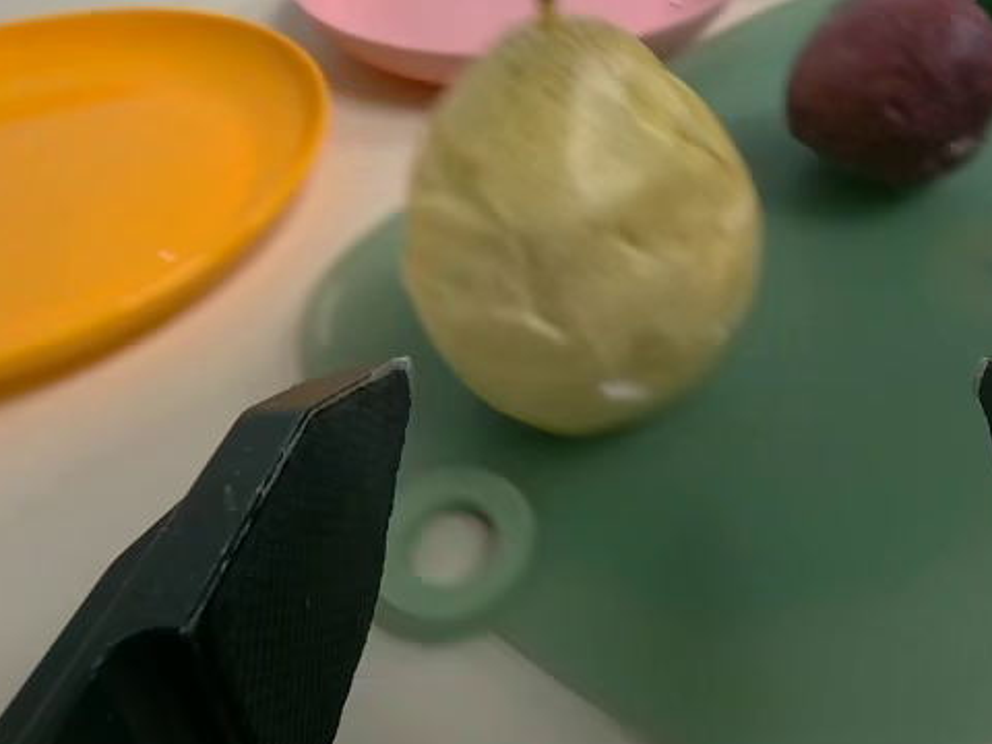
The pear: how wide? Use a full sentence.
The pear is roughly 0.074 metres across.
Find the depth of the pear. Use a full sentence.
Judging by eye, the pear is 0.139 metres from the camera.
